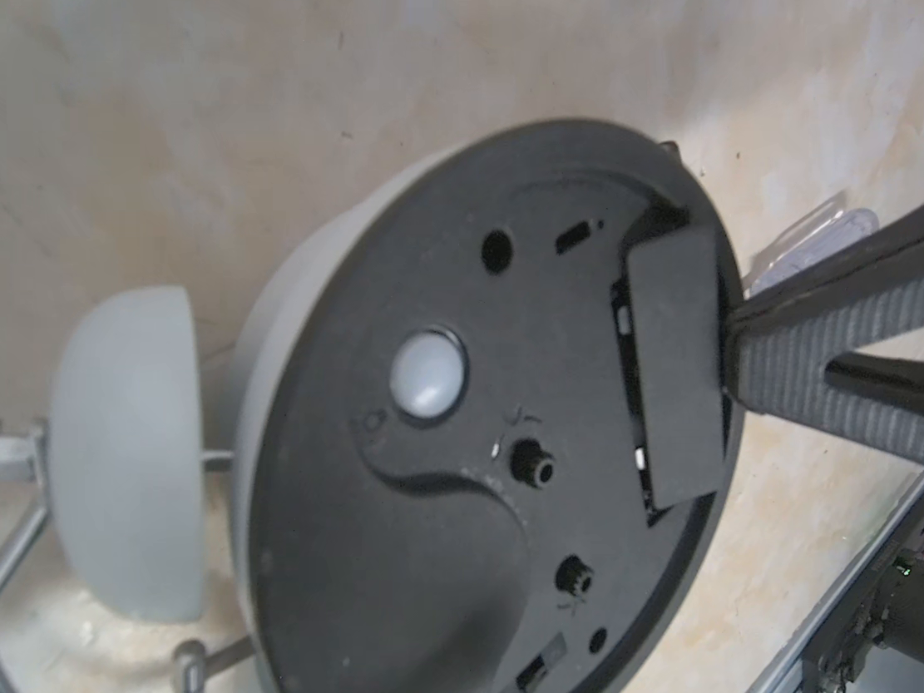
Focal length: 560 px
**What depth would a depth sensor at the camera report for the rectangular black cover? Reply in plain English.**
From the viewpoint of this photo, the rectangular black cover is 10.5 cm away.

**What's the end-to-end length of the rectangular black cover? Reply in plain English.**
The physical length of the rectangular black cover comes to roughly 5.2 cm.

